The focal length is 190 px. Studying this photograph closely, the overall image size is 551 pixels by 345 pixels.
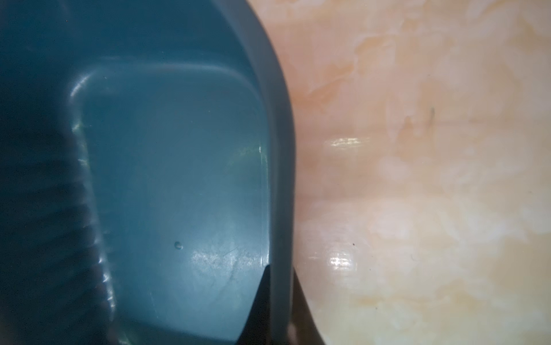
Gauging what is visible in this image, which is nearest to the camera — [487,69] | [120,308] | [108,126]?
[487,69]

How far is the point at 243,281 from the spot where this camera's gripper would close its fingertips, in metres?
0.05

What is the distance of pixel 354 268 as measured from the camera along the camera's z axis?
0.13m

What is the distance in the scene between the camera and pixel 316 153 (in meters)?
0.11

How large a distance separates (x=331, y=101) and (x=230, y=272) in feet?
0.40

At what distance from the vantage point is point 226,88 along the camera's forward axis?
108 mm

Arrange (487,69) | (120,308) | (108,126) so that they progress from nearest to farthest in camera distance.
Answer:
(487,69) → (108,126) → (120,308)

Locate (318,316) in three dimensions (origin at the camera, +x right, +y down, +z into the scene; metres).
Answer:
(0.029, 0.101, 0.138)

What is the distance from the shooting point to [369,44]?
99 millimetres

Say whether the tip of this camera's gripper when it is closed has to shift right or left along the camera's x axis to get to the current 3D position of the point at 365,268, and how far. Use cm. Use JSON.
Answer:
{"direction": "right", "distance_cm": 5.7}

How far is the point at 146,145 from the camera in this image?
11.9cm

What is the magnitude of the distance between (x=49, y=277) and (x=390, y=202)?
21.4cm

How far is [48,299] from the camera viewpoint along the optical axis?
0.12 metres

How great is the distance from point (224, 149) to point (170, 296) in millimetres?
115

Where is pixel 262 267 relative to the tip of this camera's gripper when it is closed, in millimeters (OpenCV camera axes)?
(-9, 12, 33)

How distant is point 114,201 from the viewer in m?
0.13

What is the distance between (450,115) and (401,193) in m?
0.04

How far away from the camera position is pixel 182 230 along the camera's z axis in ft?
0.43

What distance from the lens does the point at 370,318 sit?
13.2cm

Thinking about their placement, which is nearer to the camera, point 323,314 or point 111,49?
point 111,49

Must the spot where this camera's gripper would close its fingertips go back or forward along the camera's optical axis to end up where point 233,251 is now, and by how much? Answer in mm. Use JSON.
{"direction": "forward", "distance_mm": 34}

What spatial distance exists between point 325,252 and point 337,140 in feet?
0.22

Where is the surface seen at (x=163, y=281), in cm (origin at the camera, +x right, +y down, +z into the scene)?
(-8.4, 8.0, 14.1)

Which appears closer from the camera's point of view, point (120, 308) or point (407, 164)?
point (407, 164)

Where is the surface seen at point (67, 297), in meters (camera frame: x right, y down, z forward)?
(-0.140, 0.082, 0.129)

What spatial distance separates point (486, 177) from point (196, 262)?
18.2cm
